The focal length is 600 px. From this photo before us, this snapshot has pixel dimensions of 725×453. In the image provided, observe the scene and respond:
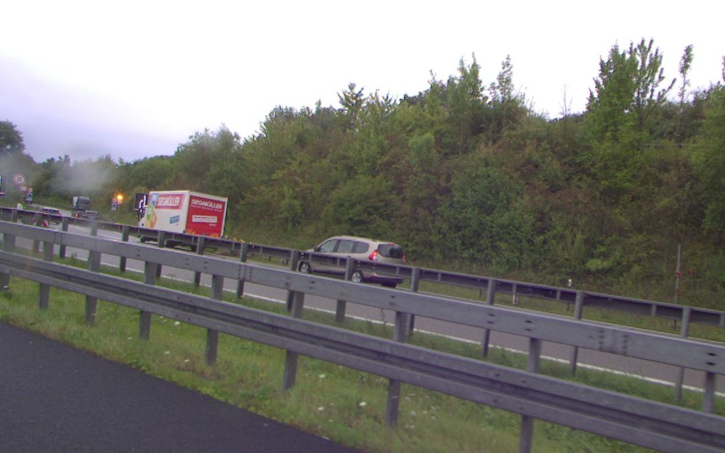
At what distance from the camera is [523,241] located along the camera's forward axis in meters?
29.0

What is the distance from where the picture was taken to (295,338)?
5881 mm

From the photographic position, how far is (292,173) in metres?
47.3

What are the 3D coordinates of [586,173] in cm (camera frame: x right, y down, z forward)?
(1269, -293, 3268)

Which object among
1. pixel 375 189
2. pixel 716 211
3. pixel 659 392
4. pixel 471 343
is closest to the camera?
pixel 659 392

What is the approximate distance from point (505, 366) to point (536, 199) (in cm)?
2295

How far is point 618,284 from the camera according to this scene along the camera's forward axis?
81.7ft

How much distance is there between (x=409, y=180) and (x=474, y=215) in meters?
6.78

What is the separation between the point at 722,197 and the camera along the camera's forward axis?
22.8m

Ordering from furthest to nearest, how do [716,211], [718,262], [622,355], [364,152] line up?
[364,152], [716,211], [718,262], [622,355]

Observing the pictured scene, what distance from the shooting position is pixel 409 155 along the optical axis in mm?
41206

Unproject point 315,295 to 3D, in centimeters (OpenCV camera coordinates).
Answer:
(-44, 65, 591)

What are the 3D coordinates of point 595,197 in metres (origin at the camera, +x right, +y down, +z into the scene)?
(13.08, -1.60, 32.31)

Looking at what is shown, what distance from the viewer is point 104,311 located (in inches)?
428

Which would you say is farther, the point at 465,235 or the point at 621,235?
the point at 465,235

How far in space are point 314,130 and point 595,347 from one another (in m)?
55.1

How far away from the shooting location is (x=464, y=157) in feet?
124

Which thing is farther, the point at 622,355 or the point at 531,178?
the point at 531,178

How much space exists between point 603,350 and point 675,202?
28349mm

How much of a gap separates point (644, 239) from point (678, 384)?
809 inches

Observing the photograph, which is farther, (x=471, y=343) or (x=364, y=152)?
(x=364, y=152)

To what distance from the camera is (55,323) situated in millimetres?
8310

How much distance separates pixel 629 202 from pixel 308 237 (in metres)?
21.3
